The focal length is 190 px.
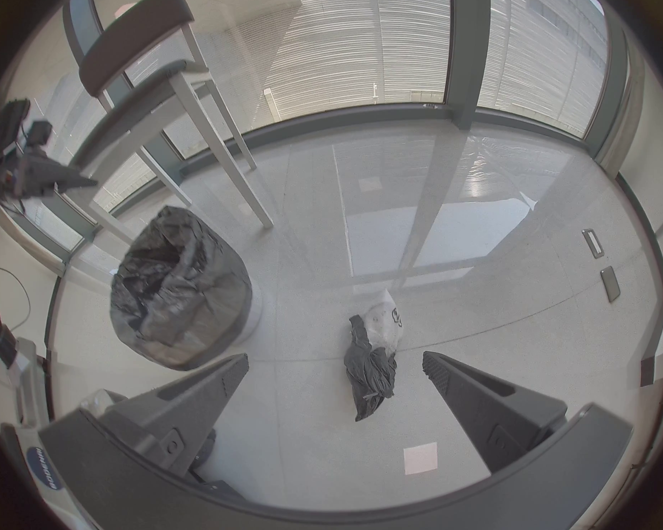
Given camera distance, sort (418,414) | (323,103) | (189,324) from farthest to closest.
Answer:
(323,103) → (418,414) → (189,324)

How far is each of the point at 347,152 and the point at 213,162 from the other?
2.290 feet

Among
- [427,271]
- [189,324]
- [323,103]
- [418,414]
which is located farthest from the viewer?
[323,103]

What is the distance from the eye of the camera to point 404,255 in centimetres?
40.5

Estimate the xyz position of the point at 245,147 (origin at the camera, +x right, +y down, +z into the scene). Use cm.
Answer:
(-32.9, -44.9, 59.7)

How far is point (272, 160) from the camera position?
691 mm

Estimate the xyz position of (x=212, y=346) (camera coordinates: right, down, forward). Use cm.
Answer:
(-15.3, 10.5, 20.3)

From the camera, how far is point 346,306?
38.0 cm

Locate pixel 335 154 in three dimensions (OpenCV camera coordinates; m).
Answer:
(0.014, -0.414, 0.629)

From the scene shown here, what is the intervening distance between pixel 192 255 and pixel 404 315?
37.1 centimetres

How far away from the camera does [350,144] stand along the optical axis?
0.645 m

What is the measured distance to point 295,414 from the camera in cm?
29.8

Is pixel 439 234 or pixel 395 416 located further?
pixel 439 234

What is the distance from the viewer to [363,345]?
27.5cm

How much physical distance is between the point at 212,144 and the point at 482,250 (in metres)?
0.633

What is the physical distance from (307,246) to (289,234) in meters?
0.069

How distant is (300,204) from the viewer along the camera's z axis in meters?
0.538

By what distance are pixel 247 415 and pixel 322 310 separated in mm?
285

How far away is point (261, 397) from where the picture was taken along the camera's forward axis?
320mm

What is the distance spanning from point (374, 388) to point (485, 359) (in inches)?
10.26

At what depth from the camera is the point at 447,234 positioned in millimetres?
408

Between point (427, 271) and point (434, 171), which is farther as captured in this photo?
point (434, 171)
